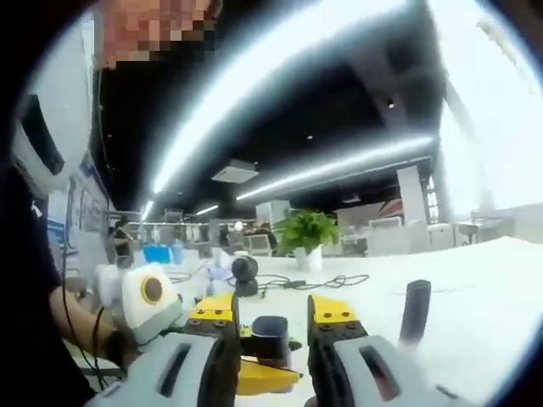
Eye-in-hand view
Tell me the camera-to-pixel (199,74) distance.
1.44 m
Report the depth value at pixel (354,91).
1.94 m
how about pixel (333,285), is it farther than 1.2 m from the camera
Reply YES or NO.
NO
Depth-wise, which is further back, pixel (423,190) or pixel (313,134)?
pixel (423,190)
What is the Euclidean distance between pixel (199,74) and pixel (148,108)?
0.95 m
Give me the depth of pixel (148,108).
1.67 m
